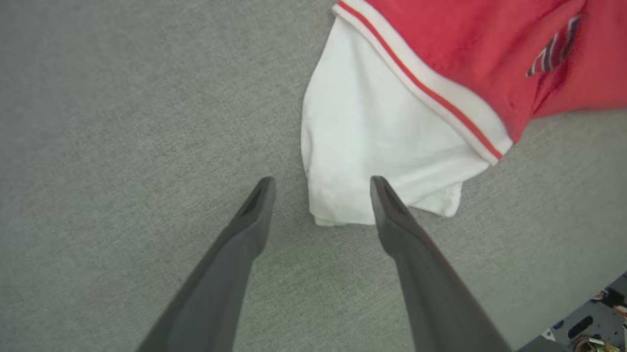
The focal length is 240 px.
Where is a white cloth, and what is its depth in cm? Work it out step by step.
Position in the image: (373, 133)
Edges: (309, 201), (415, 96)
Span in the image = √((415 - 309)² + (201 - 96)²) = 149 px
Actual span ≈ 9.1 cm
Distance = focal length · actual span / span in the image = 240 · 9.1 / 149 = 14.7 cm
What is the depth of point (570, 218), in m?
0.17
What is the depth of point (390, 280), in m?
0.16
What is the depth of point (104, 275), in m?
0.15
